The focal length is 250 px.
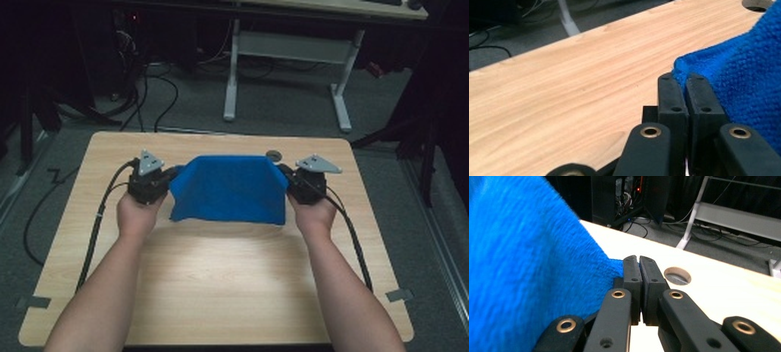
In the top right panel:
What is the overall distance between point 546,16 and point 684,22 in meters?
1.536

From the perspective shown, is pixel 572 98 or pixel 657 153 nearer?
pixel 657 153

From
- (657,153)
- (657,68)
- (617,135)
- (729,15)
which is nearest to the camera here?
(657,153)

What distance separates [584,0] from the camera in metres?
1.809

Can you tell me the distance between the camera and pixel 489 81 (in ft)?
0.972

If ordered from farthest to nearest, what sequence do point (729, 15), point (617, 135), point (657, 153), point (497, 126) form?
point (729, 15), point (497, 126), point (617, 135), point (657, 153)

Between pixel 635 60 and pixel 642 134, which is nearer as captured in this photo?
pixel 642 134

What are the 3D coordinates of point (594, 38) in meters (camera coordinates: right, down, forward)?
(-0.038, -0.065, 0.333)

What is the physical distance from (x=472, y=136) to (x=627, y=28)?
0.211 m

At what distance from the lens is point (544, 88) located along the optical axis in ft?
0.911

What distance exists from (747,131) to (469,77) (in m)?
0.317

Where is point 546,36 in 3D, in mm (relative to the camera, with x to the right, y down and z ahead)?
(-456, -308, 1534)

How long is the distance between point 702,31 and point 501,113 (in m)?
0.247

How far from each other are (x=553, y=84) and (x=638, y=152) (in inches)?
9.11

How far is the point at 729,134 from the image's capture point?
67 millimetres

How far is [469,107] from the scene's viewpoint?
0.271 m

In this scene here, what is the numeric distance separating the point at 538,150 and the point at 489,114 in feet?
0.241

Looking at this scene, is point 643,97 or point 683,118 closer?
point 683,118

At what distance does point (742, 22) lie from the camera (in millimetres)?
320

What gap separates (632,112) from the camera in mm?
239

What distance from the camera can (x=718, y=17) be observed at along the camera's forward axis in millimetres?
334

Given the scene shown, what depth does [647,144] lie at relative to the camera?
0.066 metres

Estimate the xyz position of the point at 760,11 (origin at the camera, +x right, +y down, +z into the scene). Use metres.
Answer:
(0.209, -0.119, 0.358)
